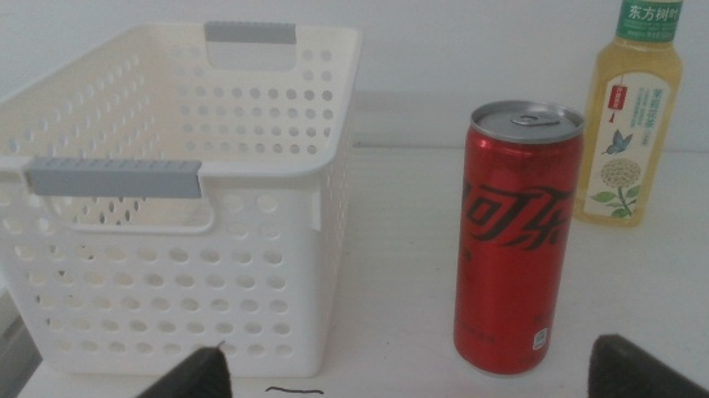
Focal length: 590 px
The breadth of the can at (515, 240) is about 5.2cm.
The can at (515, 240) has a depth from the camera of 28.6cm.
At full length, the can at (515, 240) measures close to 15.1cm.
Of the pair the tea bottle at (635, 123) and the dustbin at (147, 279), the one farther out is the tea bottle.
